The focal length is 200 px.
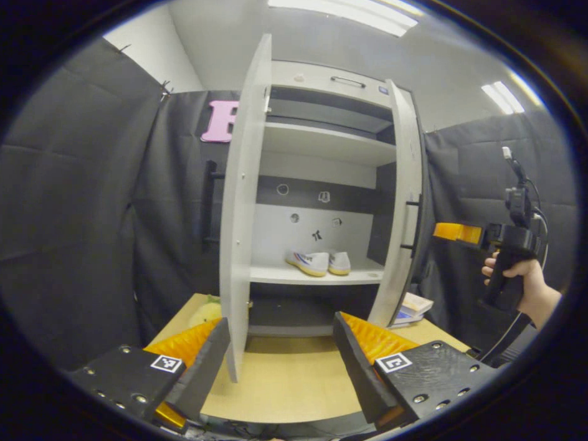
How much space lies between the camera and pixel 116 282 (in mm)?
659

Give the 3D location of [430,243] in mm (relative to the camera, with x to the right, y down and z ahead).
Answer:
(879, 163, 1051)

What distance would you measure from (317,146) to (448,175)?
0.88 m

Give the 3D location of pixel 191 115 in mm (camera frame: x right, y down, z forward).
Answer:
(-613, -734, 939)

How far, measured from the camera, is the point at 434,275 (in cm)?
103.2

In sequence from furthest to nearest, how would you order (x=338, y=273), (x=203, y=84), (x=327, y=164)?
(x=203, y=84)
(x=327, y=164)
(x=338, y=273)

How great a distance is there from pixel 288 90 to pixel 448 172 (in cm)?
103.6

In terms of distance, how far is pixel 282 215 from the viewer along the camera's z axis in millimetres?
823

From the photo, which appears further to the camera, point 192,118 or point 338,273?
point 192,118

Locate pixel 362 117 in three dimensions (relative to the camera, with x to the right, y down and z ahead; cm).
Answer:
(28.0, -46.2, 65.9)

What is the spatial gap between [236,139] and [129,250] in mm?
1047

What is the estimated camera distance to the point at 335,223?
85.7 centimetres

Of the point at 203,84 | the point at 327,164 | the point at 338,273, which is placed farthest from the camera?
the point at 203,84

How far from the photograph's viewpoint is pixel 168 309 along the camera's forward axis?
3.057ft

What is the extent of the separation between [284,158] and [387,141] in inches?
18.04

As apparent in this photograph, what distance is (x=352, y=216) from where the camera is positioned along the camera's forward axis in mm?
864

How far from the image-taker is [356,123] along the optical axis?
0.73 metres

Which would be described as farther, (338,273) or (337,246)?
(337,246)

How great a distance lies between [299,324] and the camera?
0.67 metres

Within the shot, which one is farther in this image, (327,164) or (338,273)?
(327,164)

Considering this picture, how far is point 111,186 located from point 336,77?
111.3 centimetres

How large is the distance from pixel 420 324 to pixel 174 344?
3.526 ft

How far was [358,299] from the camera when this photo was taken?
0.85 m
